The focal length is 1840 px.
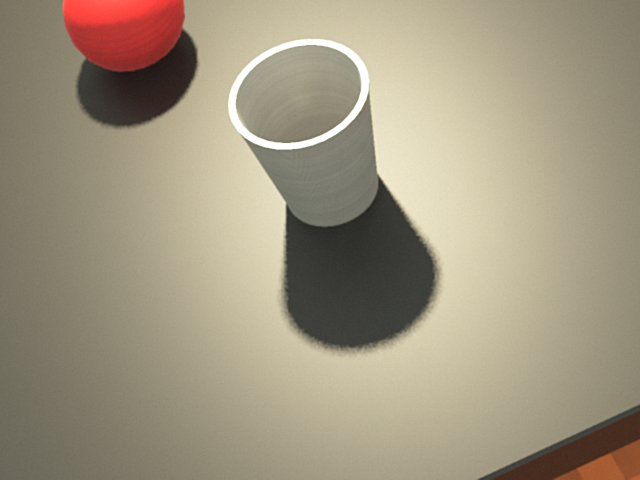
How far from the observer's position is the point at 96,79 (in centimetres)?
108.3

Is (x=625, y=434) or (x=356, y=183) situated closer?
(x=625, y=434)

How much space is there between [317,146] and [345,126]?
17mm

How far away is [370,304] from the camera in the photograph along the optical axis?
0.94 metres

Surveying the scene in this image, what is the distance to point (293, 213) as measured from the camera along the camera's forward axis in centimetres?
98.5

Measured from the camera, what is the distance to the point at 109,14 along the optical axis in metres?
1.03

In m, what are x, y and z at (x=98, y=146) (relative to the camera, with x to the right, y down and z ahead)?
(-0.126, -0.053, 1.050)

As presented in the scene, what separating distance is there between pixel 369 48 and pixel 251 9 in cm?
8.4

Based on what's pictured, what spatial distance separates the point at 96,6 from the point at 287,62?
0.14m

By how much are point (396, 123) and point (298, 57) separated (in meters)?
0.08

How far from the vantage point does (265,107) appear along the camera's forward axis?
96.5 cm

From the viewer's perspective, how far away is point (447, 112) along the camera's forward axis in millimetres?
1006

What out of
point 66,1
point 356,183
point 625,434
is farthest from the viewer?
point 66,1

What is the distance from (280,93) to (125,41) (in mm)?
117

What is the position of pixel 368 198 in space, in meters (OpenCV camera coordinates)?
(0.026, -0.022, 0.974)

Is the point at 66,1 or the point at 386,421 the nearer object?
the point at 386,421

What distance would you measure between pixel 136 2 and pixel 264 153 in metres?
0.16

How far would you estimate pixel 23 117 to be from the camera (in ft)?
3.54

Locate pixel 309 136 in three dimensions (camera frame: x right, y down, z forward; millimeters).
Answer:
(-6, -56, 993)

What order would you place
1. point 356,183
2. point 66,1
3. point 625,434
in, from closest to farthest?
point 625,434 < point 356,183 < point 66,1

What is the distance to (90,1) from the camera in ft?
3.39

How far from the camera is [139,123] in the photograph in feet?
3.46
